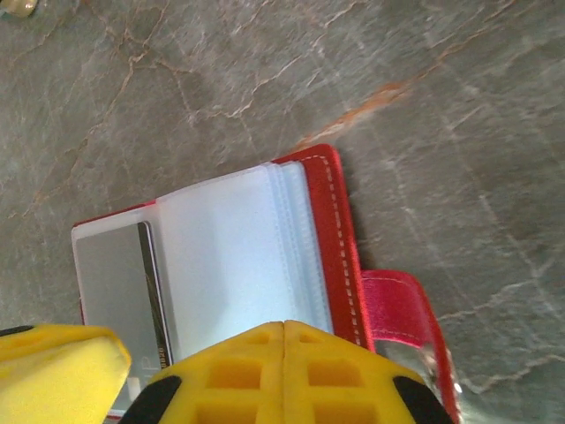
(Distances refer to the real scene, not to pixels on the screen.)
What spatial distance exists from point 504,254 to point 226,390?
7.6 cm

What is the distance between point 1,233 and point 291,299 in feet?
0.870

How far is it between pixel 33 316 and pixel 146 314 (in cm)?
14.4

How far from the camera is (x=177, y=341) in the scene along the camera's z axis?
140 mm

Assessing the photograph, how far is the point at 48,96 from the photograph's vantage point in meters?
0.216

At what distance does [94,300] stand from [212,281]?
0.085m

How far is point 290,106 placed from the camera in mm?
123

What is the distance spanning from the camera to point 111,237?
0.164 m

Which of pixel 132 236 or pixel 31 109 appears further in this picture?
pixel 31 109

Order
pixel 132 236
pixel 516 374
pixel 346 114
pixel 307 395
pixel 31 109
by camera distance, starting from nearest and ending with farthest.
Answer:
pixel 307 395 < pixel 516 374 < pixel 346 114 < pixel 132 236 < pixel 31 109

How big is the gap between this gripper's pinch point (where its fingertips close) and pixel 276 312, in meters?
0.022

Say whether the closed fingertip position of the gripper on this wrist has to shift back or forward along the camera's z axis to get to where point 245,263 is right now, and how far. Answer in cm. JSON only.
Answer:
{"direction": "forward", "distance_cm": 2.6}

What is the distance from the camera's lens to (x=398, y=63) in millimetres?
102

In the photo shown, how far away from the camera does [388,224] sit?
0.345ft

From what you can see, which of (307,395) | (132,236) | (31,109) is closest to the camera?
(307,395)

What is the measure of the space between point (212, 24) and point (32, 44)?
0.164 m

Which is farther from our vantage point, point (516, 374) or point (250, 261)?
point (250, 261)

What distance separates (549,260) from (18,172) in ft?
0.986

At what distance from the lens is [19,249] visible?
244mm

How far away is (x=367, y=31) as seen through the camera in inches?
4.21

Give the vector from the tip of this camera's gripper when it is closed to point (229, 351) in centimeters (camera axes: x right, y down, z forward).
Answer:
(-1.2, -0.5, -2.0)

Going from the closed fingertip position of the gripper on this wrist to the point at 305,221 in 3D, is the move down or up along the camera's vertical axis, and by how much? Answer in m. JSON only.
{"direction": "up", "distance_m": 0.031}

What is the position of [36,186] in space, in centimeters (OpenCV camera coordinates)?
(-16.6, -1.5, 22.8)

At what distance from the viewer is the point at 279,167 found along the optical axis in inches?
4.51

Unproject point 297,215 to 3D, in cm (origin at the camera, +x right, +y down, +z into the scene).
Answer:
(0.4, 0.2, 11.2)

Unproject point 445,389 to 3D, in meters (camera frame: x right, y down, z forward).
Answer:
(0.044, 0.050, 0.095)

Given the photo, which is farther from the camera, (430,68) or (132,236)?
(132,236)
